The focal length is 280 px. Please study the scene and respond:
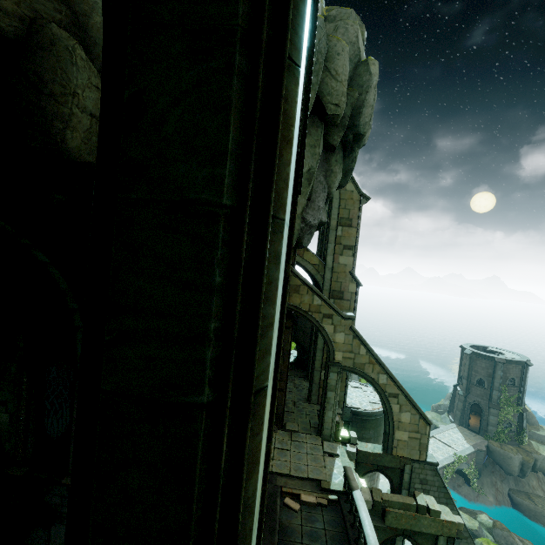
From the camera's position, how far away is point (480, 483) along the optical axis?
101 ft

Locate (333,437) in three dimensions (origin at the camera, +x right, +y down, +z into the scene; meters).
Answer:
(3.70, 9.90, 16.65)

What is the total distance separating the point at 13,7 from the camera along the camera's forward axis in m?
5.74

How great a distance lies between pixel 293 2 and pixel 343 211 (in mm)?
20150

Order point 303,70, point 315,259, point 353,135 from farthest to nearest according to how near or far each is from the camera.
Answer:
point 315,259
point 353,135
point 303,70

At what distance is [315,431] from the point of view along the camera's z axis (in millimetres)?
17155

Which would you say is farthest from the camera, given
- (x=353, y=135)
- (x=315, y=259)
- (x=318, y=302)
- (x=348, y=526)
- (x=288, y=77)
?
(x=315, y=259)

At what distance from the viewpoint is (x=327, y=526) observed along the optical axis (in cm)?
1097

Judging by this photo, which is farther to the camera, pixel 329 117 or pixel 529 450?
pixel 529 450

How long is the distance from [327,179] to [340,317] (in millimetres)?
7736

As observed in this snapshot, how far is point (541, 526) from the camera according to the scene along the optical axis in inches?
1091

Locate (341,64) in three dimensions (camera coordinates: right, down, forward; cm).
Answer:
(263, -784, 1057)

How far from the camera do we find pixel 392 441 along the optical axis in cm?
1629

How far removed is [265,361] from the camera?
128 centimetres

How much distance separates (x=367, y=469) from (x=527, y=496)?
91.3 feet

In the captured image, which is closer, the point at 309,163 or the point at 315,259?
the point at 309,163

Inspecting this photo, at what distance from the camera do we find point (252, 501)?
51.5 inches

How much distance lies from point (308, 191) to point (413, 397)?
82.7 m

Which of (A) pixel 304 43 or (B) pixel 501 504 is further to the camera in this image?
(B) pixel 501 504

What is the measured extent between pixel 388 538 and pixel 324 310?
10785mm

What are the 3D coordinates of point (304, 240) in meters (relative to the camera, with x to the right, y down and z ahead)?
(1.54, -1.53, 13.40)

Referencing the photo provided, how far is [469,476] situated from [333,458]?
26.9 meters

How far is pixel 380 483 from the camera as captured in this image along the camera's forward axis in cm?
2434
